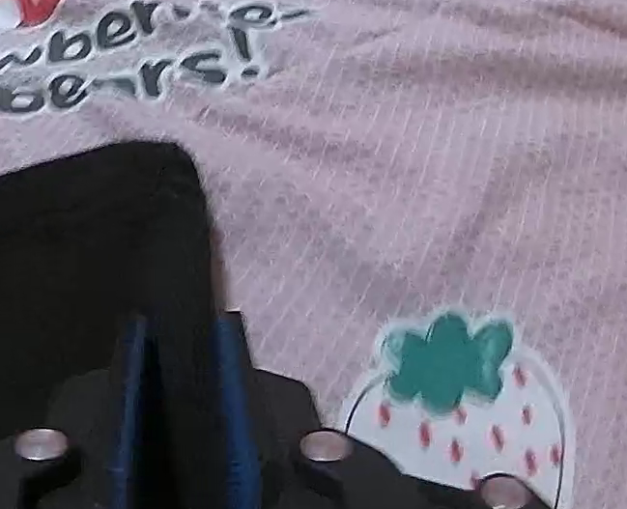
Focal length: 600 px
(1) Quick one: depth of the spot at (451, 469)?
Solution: 5.3 inches.
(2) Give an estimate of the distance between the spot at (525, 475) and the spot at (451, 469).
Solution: 0.8 inches.
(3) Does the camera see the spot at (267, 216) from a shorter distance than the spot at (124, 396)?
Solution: Nope.
